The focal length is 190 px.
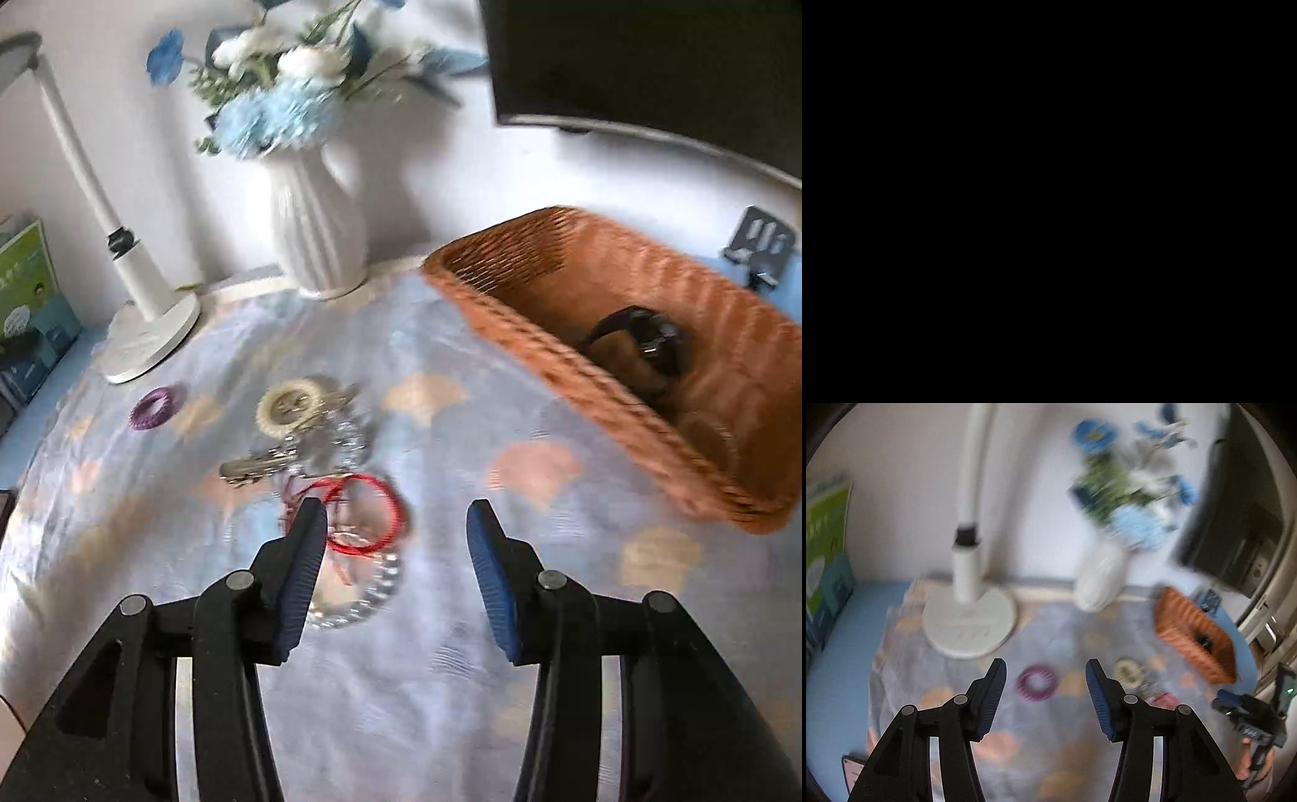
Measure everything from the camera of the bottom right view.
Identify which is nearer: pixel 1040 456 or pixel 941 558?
pixel 1040 456

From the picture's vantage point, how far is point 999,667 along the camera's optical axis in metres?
0.106

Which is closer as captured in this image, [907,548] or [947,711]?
[947,711]

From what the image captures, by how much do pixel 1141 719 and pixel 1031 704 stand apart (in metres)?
0.194

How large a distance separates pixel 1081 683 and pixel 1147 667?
14.7cm

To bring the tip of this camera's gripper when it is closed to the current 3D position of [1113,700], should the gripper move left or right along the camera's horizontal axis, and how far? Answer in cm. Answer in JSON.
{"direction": "right", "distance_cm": 3.0}

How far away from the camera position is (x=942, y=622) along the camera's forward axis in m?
0.265

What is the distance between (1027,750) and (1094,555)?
32.1cm

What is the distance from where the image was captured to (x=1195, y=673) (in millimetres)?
330

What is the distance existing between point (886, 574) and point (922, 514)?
0.170 m

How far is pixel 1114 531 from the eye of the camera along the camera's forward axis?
0.247 metres

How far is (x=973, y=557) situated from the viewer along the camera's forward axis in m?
0.252

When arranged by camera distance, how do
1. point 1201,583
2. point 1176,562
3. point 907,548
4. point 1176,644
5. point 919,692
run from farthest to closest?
1. point 1201,583
2. point 1176,562
3. point 1176,644
4. point 907,548
5. point 919,692

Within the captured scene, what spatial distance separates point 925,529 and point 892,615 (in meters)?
0.171

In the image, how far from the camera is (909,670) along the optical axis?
0.207m

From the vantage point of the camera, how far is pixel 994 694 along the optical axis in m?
0.088

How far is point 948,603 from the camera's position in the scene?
290 mm

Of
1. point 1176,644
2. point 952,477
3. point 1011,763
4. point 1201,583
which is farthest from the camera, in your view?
point 1201,583

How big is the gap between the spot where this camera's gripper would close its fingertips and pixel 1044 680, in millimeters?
142

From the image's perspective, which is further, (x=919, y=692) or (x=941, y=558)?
(x=941, y=558)

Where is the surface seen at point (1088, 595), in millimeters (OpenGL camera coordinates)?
(76, 33, -352)

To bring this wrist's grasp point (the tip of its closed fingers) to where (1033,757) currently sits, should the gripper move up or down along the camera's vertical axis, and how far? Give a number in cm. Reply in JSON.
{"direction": "down", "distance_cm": 13.7}

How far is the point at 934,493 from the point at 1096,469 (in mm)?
271

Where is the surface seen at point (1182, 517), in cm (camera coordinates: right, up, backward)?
(35.2, 25.0, -35.7)

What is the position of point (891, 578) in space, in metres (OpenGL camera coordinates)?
(-0.357, 0.077, -0.318)

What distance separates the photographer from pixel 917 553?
30.4 centimetres

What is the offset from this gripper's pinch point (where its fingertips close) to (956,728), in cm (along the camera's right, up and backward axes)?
(-3.5, -0.9, 7.4)
